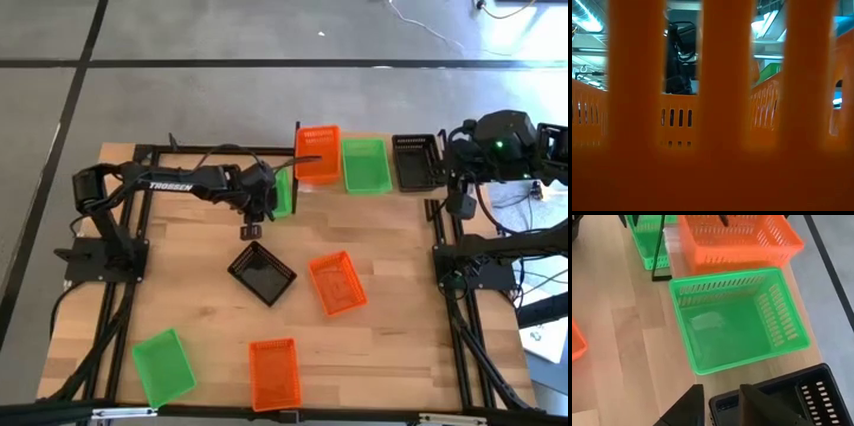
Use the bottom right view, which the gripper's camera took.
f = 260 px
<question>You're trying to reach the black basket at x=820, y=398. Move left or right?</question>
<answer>right</answer>
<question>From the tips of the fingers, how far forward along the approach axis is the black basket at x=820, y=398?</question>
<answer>190 millimeters</answer>
